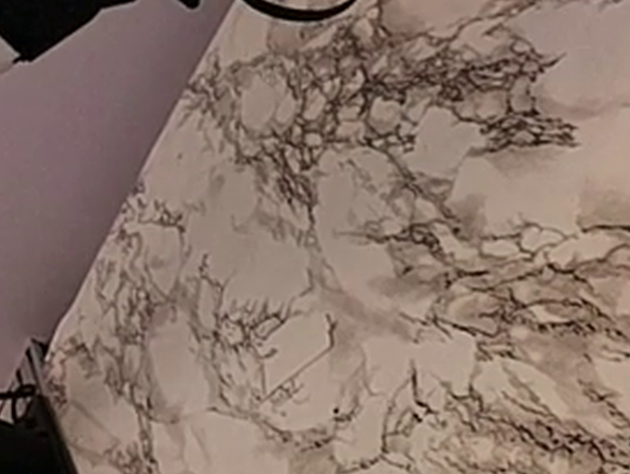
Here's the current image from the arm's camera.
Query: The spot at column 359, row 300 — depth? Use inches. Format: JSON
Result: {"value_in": 17.4}
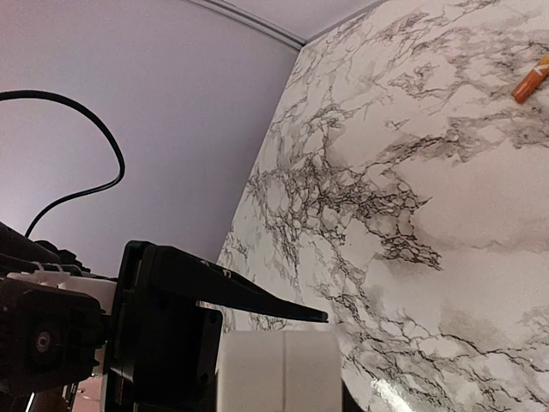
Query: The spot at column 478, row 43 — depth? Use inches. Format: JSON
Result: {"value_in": 7.4}
